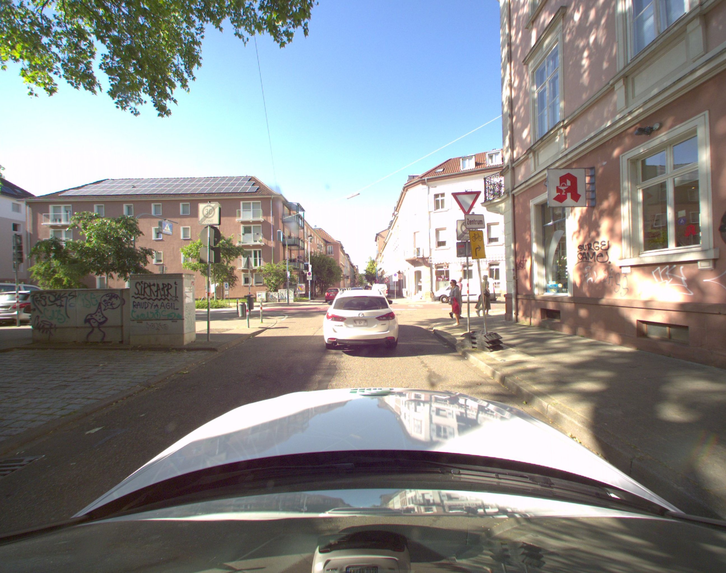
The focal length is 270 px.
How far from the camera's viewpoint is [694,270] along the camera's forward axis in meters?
4.09

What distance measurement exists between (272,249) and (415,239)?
54.2 feet

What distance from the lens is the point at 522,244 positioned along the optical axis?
858 cm

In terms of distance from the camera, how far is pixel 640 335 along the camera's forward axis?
4.99m

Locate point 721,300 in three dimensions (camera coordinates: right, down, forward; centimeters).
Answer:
(493, 22, 379)

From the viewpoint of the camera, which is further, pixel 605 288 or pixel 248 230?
pixel 248 230

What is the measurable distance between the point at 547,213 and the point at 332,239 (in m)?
63.0

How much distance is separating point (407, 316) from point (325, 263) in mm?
30273

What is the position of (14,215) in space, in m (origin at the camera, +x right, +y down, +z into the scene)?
(-50.46, -9.75, 38.72)

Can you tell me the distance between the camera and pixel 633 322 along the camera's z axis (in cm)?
502

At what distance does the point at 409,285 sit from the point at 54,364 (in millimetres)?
28720

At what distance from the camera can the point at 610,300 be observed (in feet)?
17.8

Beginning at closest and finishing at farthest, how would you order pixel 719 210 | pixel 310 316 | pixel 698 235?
pixel 719 210, pixel 698 235, pixel 310 316

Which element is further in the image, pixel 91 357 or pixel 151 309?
pixel 151 309

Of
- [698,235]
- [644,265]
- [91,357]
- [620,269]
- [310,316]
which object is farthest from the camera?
[310,316]

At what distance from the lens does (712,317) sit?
3.85 metres

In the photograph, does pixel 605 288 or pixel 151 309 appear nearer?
pixel 605 288

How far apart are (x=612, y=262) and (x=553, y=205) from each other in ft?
5.25

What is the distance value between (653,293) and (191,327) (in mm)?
10179

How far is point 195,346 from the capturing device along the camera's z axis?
22.4 feet

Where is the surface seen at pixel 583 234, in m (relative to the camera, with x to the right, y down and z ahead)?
(4.89, -1.15, 6.18)

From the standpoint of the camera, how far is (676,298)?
14.3ft

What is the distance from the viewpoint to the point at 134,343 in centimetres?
710
